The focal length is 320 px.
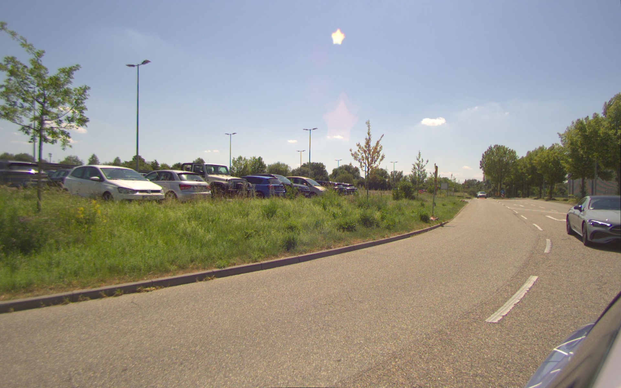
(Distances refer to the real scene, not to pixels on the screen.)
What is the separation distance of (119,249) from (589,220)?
39.7ft

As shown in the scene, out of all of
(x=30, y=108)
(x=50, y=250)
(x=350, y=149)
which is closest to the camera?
(x=50, y=250)

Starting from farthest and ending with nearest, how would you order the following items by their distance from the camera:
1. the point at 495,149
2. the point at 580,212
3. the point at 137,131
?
the point at 495,149
the point at 137,131
the point at 580,212

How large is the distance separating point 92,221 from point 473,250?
892 centimetres

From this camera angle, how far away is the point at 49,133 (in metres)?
6.46

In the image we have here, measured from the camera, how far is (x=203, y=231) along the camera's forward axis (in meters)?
7.38

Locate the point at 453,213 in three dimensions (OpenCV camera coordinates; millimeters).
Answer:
(8945, 1355, 19441)

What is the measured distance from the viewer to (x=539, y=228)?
13376 millimetres

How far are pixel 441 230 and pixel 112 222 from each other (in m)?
10.9

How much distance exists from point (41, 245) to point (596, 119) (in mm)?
35262

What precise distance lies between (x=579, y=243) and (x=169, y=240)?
11.2 meters

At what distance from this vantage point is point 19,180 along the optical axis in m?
15.4

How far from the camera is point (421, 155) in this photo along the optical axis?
30.7 m

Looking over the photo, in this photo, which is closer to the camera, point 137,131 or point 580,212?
point 580,212

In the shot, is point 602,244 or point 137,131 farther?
point 137,131

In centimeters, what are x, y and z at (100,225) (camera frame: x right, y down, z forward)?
(-426, 70, 664)

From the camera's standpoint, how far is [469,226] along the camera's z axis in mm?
13858

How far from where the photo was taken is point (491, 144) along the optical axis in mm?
67874

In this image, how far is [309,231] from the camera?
28.8 feet

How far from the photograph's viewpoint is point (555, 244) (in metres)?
9.10

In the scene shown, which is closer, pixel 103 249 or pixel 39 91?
pixel 103 249

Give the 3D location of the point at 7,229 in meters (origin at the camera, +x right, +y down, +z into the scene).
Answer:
(-5.60, 0.70, 6.01)

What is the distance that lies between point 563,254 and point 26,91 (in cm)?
1228
